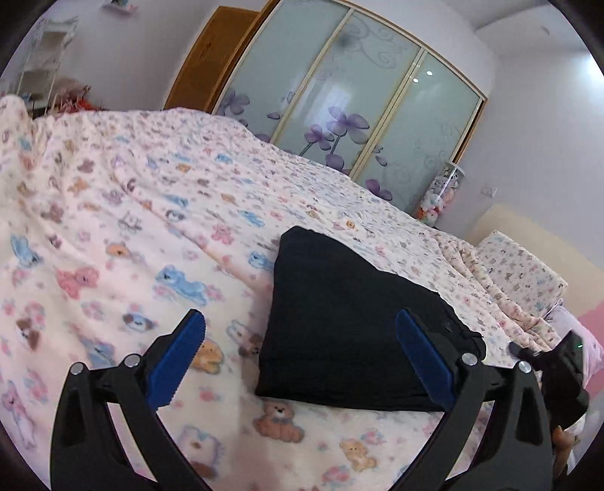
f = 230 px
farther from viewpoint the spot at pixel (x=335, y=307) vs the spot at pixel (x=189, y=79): spot at pixel (x=189, y=79)
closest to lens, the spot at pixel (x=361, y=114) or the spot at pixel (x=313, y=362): spot at pixel (x=313, y=362)
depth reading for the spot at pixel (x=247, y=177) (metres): 0.53
